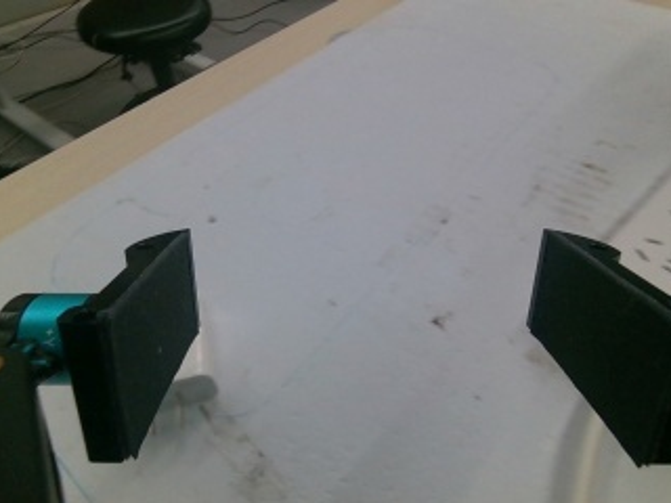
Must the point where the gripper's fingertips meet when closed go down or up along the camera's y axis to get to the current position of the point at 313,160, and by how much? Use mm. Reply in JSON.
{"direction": "up", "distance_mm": 74}

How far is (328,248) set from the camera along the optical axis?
0.280 m

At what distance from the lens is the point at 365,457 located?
0.202 metres

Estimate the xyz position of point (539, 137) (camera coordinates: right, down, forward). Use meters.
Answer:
(0.156, -0.087, 0.351)

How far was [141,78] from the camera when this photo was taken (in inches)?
48.73

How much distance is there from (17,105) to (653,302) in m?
1.760

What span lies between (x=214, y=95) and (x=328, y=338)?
274mm

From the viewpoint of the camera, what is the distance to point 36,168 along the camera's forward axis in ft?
1.134

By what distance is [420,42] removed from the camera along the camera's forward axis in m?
0.448

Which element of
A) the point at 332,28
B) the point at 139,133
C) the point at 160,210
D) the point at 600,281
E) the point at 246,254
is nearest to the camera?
the point at 600,281

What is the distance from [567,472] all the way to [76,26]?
4.181 feet

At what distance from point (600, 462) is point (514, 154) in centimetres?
21.4

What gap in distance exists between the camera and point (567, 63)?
422 mm

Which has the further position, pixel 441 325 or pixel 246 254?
pixel 246 254

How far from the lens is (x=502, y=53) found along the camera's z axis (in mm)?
436

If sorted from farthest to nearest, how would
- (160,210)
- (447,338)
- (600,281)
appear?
1. (160,210)
2. (447,338)
3. (600,281)

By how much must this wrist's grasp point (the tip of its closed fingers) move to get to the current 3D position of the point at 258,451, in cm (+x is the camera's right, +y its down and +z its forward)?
(-4.1, 8.3, 8.9)

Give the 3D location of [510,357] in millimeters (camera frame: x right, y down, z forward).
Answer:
(89, 54, 234)

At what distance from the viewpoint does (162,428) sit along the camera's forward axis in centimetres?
20.9

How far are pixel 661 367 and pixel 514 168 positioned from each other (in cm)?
28.0

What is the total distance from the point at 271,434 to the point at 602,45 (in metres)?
0.470

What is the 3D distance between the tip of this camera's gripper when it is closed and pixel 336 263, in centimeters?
15.9

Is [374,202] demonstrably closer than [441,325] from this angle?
No

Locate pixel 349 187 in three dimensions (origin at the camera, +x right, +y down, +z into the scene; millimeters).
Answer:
(9, -44, 315)

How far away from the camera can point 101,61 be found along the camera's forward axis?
5.470 ft

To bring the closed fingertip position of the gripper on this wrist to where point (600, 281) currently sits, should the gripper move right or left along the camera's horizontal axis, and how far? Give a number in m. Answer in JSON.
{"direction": "right", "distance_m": 0.042}

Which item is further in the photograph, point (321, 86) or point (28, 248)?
point (321, 86)
